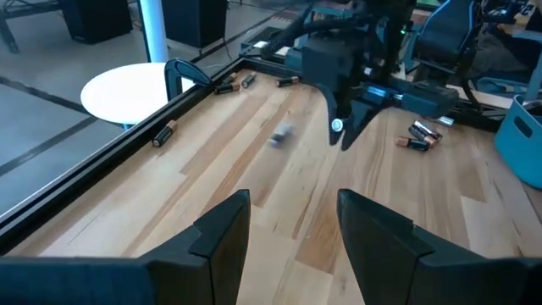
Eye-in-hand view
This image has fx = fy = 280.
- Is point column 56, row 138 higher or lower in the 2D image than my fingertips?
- Higher
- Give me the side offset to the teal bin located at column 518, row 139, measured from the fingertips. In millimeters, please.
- Right by 343 mm
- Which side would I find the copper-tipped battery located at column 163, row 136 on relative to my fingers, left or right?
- Left
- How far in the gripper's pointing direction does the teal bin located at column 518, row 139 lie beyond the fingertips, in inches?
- 11.0 in
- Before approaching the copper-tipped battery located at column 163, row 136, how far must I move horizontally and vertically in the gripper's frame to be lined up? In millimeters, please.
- Left by 160 mm / down by 48 mm
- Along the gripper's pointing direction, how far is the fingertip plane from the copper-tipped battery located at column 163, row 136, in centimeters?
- 26.0 cm
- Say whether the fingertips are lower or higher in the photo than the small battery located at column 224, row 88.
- Lower
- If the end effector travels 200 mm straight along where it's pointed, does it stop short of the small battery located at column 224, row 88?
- Yes
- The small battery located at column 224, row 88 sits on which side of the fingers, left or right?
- Left
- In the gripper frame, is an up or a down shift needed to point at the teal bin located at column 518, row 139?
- Down
